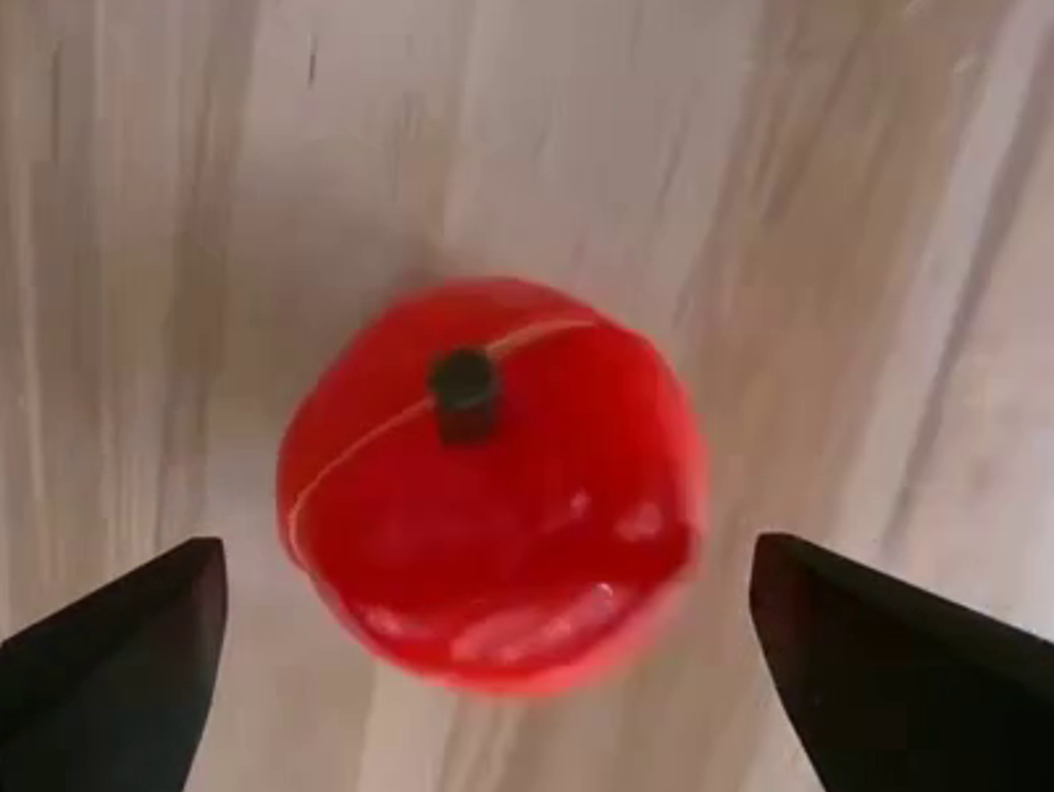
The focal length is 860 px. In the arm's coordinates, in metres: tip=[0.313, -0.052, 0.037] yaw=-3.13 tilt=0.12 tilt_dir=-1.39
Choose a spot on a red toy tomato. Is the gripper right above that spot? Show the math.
Red toy tomato: at (487, 485)
Going straight down, the gripper lands at: (499, 572)
Gap right in the image: about -0.002 m
Gap up in the image: about 0.015 m
Image right, in the arm's axes = (cos(yaw), sin(yaw)) = (cos(-3.13), sin(-3.13)) = (-1.000, -0.012)
Image up, in the arm's axes = (-sin(yaw), cos(yaw)) = (0.012, -1.000)
Move = gap right * image right + gap up * image up = -0.002 * (-1.000, -0.012) + 0.015 * (0.012, -1.000) = (0.002, -0.015) m
Target = tip + move = (0.313, -0.052) + (0.002, -0.015) = (0.315, -0.067) m
Distance to move = sqrt(0.002^2 + (-0.015)^2) = 0.015 m
Lined up (within 0.02 m)? 0.015 < 0.02, so yes
